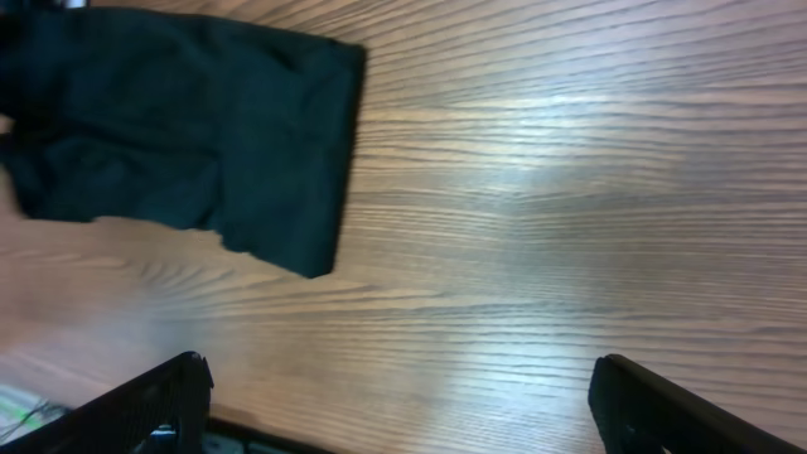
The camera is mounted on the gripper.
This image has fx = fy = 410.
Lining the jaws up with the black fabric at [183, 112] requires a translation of 0.23 m left and 0.00 m up.
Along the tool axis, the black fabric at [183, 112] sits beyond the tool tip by 0.37 m.
